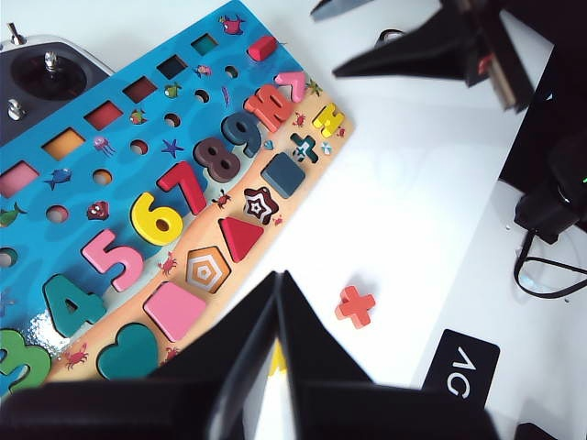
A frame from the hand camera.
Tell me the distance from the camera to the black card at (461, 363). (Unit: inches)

16.3 inches

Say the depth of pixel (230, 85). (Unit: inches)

15.3 inches

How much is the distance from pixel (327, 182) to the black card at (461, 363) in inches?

8.8 inches

